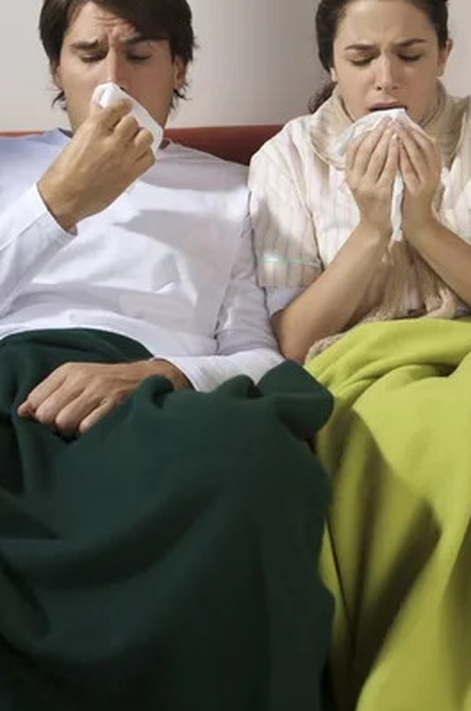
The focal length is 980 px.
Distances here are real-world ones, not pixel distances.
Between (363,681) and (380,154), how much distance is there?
1.97 feet

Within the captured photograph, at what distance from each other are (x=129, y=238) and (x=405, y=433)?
510 mm

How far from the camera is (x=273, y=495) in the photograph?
75 cm

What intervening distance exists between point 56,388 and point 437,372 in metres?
0.41

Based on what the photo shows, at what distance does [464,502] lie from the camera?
83cm

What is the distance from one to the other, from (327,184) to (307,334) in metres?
0.23

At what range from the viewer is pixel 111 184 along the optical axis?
113 centimetres

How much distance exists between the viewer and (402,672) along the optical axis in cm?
76

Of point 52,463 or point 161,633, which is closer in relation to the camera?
point 161,633

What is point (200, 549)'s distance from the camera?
715 mm

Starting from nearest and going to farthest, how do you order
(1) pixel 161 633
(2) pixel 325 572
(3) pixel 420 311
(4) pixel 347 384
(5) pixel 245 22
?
(1) pixel 161 633 < (2) pixel 325 572 < (4) pixel 347 384 < (3) pixel 420 311 < (5) pixel 245 22

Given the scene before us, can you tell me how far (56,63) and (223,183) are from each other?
282 millimetres

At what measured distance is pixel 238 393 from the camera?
875mm

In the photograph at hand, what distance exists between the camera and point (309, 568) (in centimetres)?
76

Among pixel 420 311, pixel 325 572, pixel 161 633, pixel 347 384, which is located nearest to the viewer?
pixel 161 633

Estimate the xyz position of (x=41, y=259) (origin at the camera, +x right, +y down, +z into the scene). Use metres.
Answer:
(-0.22, -0.11, 1.10)

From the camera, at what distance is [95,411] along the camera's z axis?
937mm

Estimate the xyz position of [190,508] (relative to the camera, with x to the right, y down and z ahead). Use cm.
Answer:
(-3, 11, 74)

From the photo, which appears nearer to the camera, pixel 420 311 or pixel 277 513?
pixel 277 513

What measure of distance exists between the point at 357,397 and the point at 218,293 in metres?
0.33

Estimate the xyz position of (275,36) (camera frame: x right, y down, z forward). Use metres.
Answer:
(0.07, -0.52, 1.59)

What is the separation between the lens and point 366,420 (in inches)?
37.3

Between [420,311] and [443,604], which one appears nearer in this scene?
[443,604]
